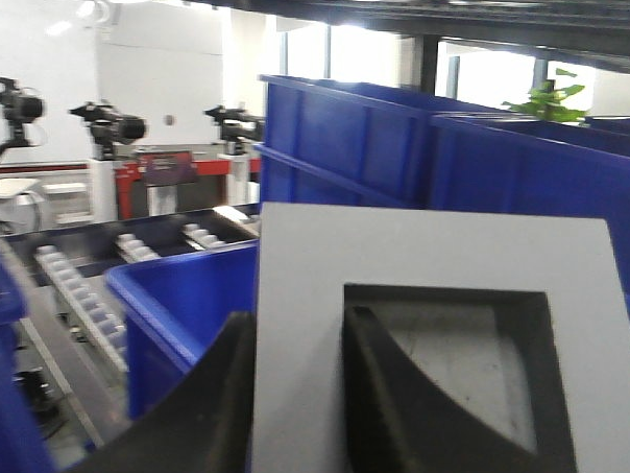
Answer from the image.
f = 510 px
From this vantage point, how far off is point (578, 398)? Round it. Answer: 12 centimetres
Point (455, 408) is it farther from camera than point (260, 253)? Answer: nope
Which is nearer in depth, point (310, 436) or point (108, 404)? Answer: point (310, 436)
I want to know how far point (277, 303) is from the camera. Round it. Answer: 11 centimetres
How far away from the viewer does point (474, 324) sit? Round it. Answer: 13 centimetres
